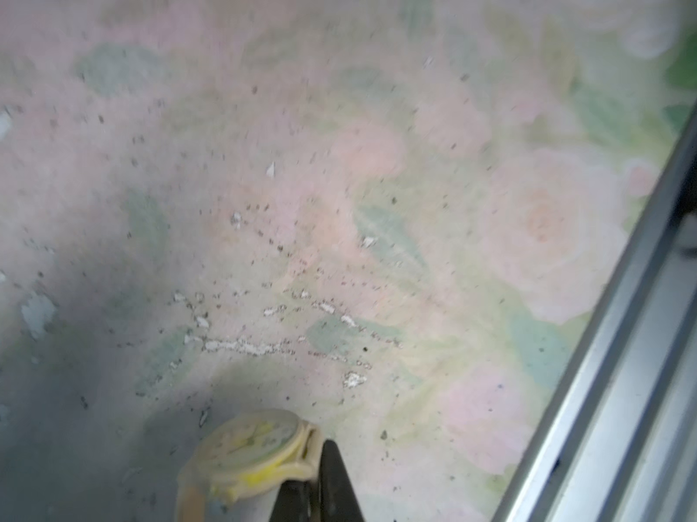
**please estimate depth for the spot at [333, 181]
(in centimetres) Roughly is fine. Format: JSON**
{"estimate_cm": 15}

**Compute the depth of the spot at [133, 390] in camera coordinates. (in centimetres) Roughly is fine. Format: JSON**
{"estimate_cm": 12}

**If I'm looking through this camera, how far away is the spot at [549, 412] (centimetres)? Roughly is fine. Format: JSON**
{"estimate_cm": 16}

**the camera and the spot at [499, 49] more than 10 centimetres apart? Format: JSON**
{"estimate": true}

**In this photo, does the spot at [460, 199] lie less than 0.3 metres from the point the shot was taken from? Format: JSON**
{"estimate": true}

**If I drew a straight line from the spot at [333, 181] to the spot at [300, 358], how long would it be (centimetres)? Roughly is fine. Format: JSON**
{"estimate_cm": 8}

